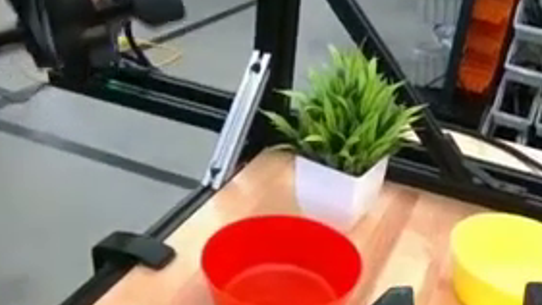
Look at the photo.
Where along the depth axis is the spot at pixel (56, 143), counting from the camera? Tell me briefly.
It's 2.3 metres away.
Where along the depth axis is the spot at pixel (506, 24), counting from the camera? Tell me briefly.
It's 2.3 metres away.
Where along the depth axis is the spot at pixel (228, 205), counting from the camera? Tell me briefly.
It's 0.6 metres away.
